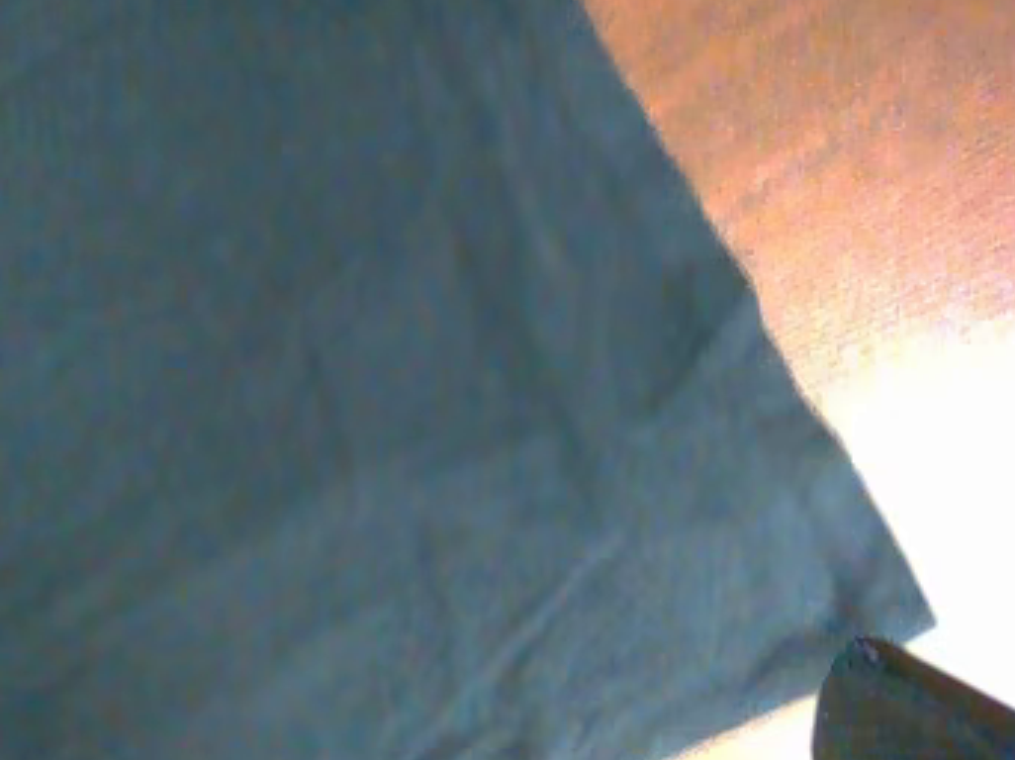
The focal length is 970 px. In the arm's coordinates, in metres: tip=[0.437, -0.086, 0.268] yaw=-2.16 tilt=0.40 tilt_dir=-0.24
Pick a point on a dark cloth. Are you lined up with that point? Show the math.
Dark cloth: at (129, 322)
Spot straight below the gripper: (478, 383)
Error right in the image ~ -0.141 m
Error up in the image ~ 0.021 m
Image right, in the arm's axes = (cos(yaw), sin(yaw)) = (cos(-2.16), sin(-2.16)) = (-0.556, -0.831)
Image up, in the arm's axes = (-sin(yaw), cos(yaw)) = (0.831, -0.556)
Move = error right * image right + error up * image up = -0.141 * (-0.556, -0.831) + 0.021 * (0.831, -0.556) = (0.096, 0.105) m
New position = tip + move = (0.437, -0.086) + (0.096, 0.105) = (0.533, 0.019) m
Distance to move = sqrt(0.096**2 + 0.105**2) = 0.142 m
Lined up (within 0.02 m)? 0.142 >= 0.02, so no
